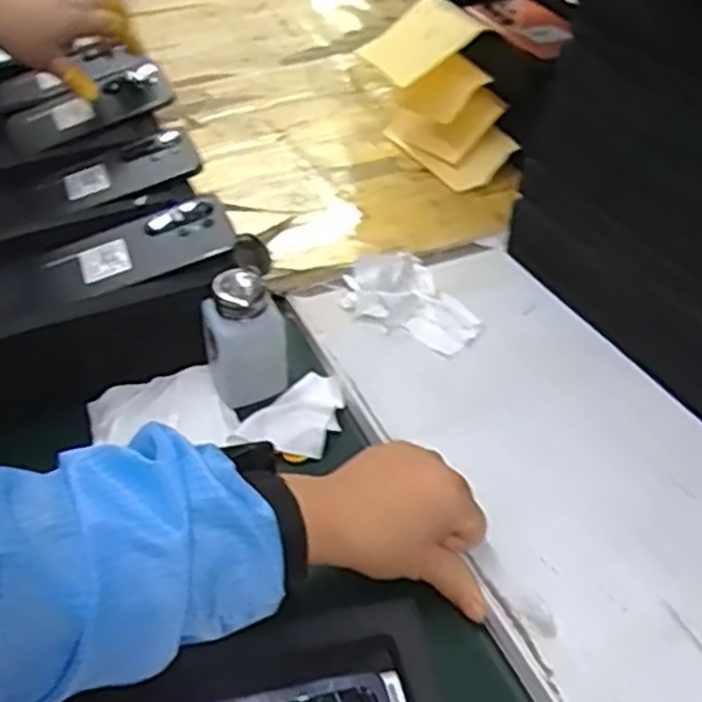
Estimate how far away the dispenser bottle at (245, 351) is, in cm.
56.3
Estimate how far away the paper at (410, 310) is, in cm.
62.9
